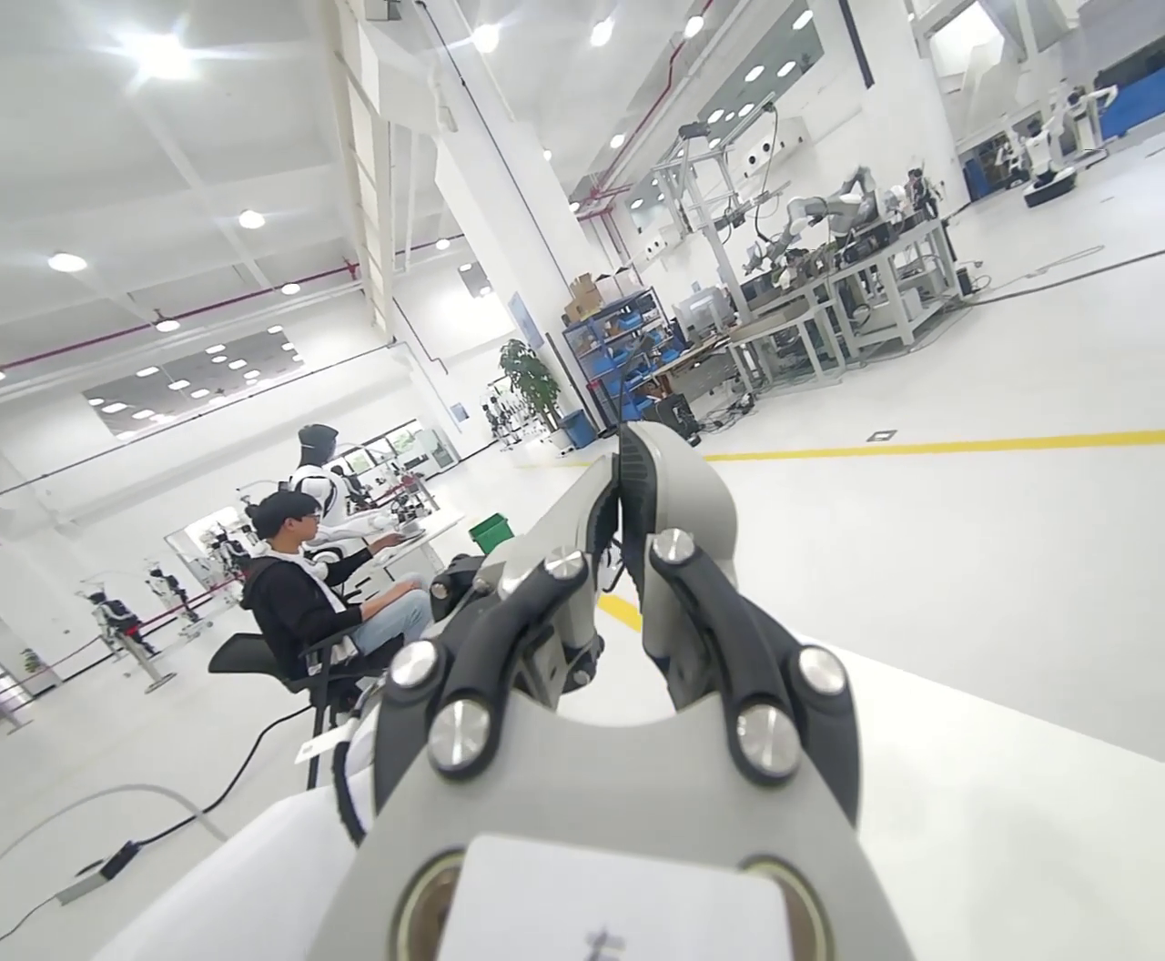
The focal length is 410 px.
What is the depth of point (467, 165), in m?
4.184
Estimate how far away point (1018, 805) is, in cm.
29.6
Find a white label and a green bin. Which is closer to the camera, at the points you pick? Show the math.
White label: at (528, 899), depth ≈ 4.3 cm
Green bin: at (491, 531), depth ≈ 251.8 cm
Compare the depths: 4.3 < 251.8
Closer: white label
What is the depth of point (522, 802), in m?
0.052
